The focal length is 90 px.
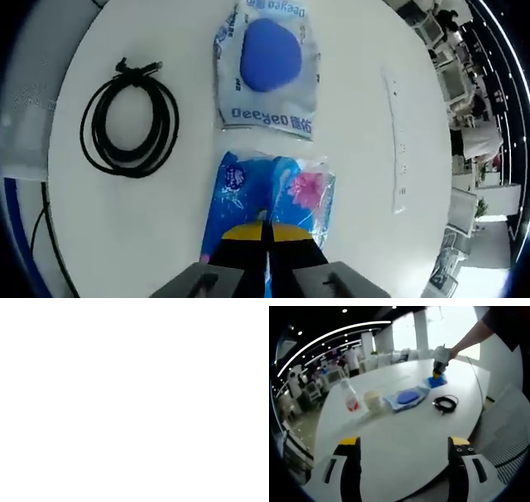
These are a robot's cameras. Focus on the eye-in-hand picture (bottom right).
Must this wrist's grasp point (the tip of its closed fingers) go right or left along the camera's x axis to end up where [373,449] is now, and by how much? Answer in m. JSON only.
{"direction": "left", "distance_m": 0.087}

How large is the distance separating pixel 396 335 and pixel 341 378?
3.38m

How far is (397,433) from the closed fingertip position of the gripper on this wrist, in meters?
0.15

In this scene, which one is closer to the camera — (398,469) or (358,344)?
(398,469)

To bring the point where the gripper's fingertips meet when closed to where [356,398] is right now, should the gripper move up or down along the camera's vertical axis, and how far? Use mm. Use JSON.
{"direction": "up", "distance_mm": 65}

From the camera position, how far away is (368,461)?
0.18 m

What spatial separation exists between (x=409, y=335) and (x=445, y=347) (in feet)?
12.09

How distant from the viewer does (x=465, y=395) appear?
396mm

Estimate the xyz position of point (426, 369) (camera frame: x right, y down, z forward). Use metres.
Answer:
(0.248, -0.341, 0.839)

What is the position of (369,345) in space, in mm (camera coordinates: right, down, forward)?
(-2080, -3462, 4219)

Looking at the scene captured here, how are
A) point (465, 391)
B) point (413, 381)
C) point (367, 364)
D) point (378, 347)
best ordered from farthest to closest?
point (378, 347) > point (367, 364) > point (413, 381) > point (465, 391)

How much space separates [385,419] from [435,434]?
187 millimetres

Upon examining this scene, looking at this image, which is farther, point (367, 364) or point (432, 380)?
point (367, 364)

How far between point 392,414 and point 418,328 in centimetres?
338.5

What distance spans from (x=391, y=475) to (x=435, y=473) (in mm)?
107

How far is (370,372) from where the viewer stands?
37.30 inches

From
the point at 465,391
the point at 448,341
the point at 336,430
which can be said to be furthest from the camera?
the point at 448,341

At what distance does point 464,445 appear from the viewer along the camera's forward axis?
0.243 ft

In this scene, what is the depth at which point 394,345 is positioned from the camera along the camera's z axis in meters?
3.85

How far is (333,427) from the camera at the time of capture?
0.934 ft

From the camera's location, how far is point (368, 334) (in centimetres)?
389.9

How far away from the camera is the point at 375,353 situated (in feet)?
9.88

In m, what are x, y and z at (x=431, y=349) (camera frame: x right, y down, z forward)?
(0.949, -1.758, 2.376)

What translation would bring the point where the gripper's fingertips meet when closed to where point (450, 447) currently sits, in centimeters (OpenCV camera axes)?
(5.7, 0.2, -4.5)

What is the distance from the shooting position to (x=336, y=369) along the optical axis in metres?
1.56

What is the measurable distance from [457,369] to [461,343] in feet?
2.37

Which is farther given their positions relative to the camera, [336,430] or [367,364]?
[367,364]
